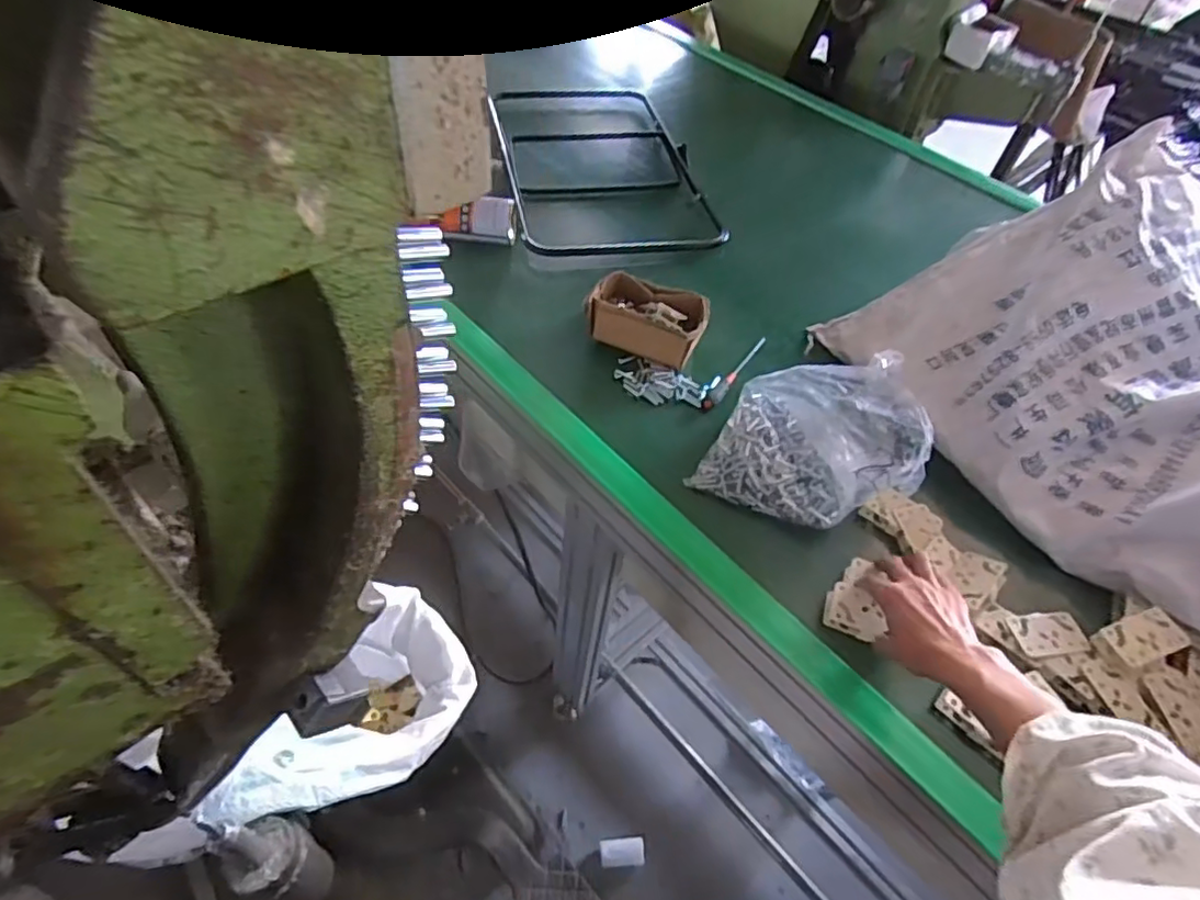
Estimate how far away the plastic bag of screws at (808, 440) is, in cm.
74.8
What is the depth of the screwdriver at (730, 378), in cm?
87.7
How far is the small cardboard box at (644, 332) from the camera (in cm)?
89.3
